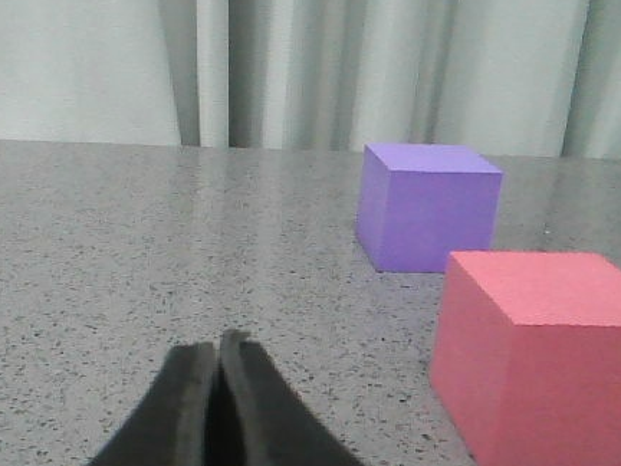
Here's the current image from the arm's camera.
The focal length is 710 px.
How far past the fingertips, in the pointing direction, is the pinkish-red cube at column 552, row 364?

Still 100 millimeters.

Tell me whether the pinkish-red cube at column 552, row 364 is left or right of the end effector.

Going by the photo, right.

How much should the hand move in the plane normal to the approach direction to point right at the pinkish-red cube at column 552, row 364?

Move 110 millimeters right and 49 millimeters down.

